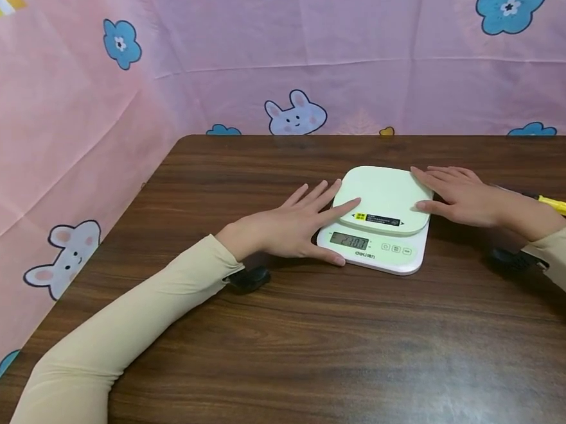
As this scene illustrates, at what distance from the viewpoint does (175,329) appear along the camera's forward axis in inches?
15.88

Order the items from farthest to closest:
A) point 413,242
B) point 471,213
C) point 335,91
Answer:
point 335,91 → point 413,242 → point 471,213

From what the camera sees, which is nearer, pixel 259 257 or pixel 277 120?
pixel 259 257

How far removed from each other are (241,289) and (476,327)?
0.285 meters

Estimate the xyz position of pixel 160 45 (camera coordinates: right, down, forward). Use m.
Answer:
(-0.224, -0.340, 0.582)

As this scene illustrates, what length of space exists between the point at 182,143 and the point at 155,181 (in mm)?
135

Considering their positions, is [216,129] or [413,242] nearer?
[413,242]

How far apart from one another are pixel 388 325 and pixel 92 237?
0.461 m

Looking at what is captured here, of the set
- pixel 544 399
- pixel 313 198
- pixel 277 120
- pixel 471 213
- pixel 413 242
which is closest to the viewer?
pixel 544 399

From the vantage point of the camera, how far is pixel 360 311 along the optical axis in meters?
0.377

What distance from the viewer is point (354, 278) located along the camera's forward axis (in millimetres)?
411

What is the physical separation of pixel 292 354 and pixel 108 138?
45.2 cm

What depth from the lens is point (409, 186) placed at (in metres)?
0.465

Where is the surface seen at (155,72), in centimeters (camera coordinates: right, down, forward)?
(-24.7, -30.4, 62.1)

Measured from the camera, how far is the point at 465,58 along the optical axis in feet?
1.565

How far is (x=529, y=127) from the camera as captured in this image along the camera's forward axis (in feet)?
1.792

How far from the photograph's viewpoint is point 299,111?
0.621 m

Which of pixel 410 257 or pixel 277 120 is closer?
pixel 410 257

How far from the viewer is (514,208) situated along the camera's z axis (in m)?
0.354

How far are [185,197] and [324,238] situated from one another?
28.3 centimetres

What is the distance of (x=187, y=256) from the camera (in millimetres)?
366

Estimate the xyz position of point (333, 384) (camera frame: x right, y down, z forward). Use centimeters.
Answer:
(5.5, 20.5, 33.0)

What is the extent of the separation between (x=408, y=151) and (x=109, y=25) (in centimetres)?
56.1
